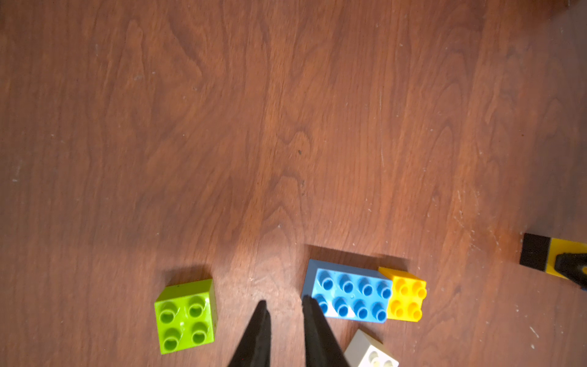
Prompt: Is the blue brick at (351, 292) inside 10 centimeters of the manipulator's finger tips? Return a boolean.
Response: true

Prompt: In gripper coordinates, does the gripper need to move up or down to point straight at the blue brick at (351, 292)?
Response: down

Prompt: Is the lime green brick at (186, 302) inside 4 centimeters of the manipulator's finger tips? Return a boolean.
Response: false

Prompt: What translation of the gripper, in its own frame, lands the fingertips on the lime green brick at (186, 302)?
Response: left 6.4 centimeters, down 2.9 centimeters, forward 2.0 centimeters

